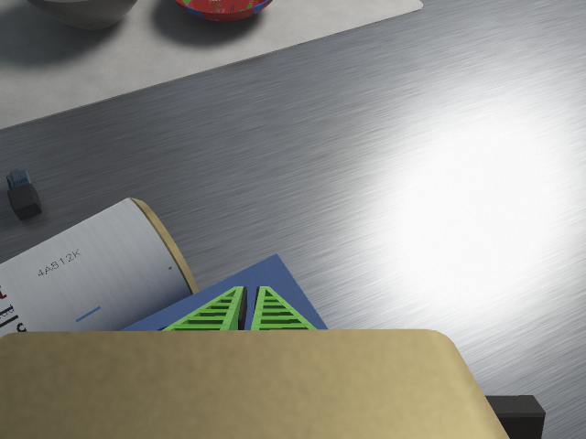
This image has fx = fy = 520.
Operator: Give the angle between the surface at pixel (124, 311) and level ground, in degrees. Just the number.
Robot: 58
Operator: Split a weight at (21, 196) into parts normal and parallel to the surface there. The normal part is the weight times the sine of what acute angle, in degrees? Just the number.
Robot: 89
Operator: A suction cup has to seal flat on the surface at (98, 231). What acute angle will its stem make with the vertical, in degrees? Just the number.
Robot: 11
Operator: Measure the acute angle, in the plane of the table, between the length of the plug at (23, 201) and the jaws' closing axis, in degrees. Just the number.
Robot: 63
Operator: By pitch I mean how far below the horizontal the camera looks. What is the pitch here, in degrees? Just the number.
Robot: 54
